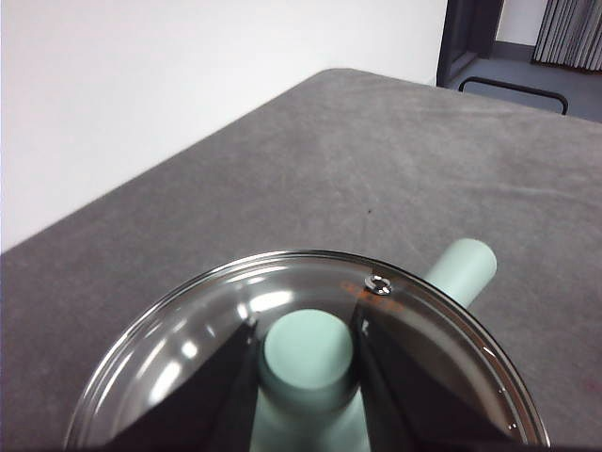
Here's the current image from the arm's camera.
Prompt: Estimate how far the surface at (325, 243) lies from the surface at (51, 19) in the physical scene. Tell me briefly.
Response: About 14 in.

Prompt: Camera distance of the knob near (309, 349)? Answer in a sentence.
Response: The knob near (309, 349) sits about 5 in away.

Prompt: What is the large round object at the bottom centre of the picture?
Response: It is a shiny pan lid with a metal rim.

Prompt: distance from the surface at (229, 340) to the knob near (309, 349)? Tell me briefly.
Response: Around 1 in.

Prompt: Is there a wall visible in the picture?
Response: Yes, a white wall can be seen at the upper left.

Prompt: From where this photo was taken, how far away is the surface at (51, 19)? Tell me briefly.
Response: Close to 16 in.

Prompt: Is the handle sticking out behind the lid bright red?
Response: No, the handle sticking out behind the lid is pale green.

